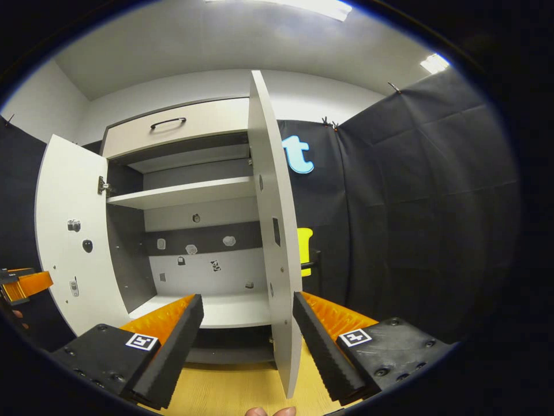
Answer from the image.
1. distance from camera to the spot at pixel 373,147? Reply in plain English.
From the viewpoint of this photo, the spot at pixel 373,147 is 0.894 m away.
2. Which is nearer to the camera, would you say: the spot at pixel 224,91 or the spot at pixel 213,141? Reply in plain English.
The nearer to the camera, of the spot at pixel 224,91 and the spot at pixel 213,141, is the spot at pixel 213,141.
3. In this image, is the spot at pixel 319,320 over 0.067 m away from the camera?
yes
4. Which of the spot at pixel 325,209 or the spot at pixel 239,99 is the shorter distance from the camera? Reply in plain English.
In the comparison between the spot at pixel 325,209 and the spot at pixel 239,99, the closer to the camera is the spot at pixel 239,99.
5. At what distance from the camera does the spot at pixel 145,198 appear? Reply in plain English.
The spot at pixel 145,198 is at a depth of 0.426 m.
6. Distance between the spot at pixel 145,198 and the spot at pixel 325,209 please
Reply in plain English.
As the crow flies, the spot at pixel 145,198 to the spot at pixel 325,209 is 0.876 m.
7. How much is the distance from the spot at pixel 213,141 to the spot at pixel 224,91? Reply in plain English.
In the real scene, the spot at pixel 213,141 and the spot at pixel 224,91 are separated by 1.010 m, point to point.
